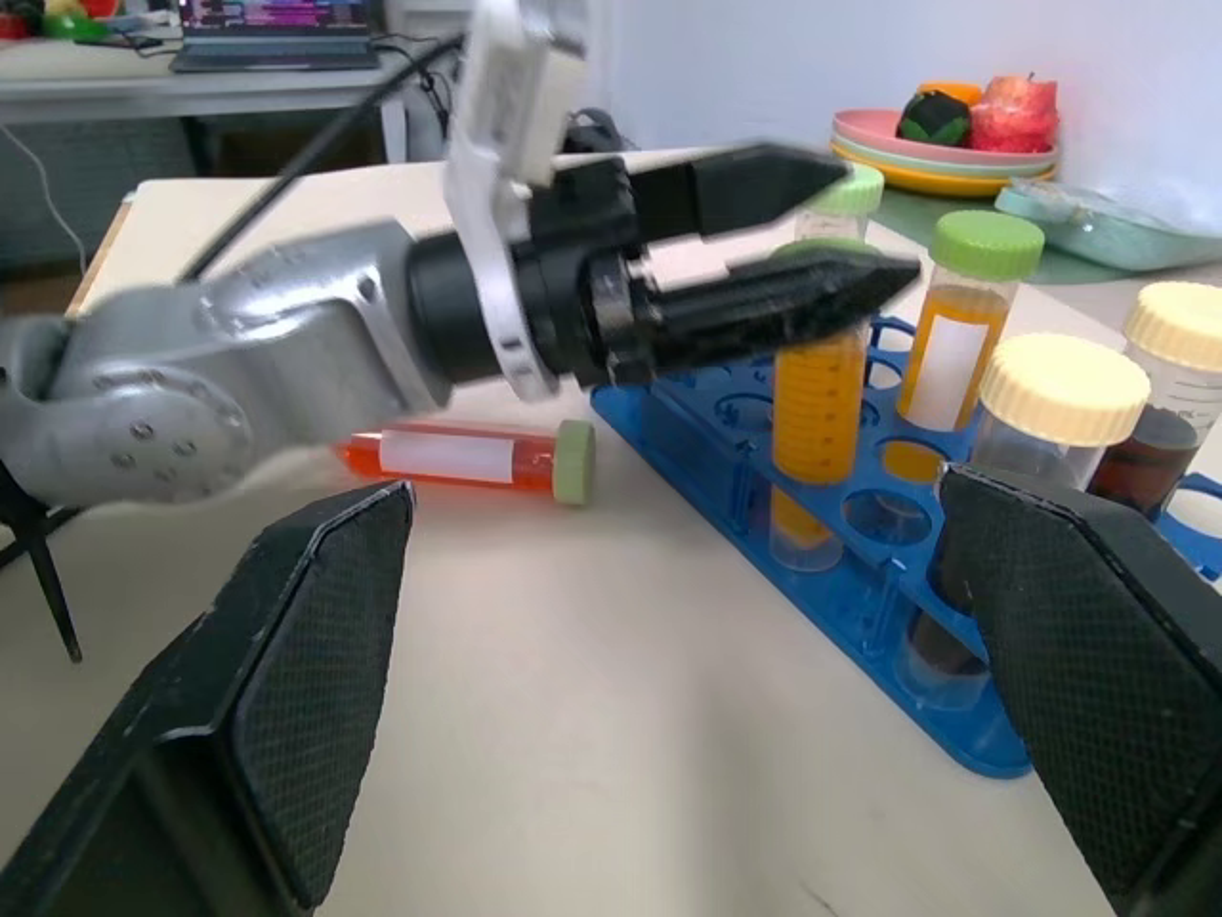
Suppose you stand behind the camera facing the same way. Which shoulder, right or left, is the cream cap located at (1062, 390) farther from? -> Left.
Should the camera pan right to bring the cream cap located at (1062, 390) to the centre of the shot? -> Yes.
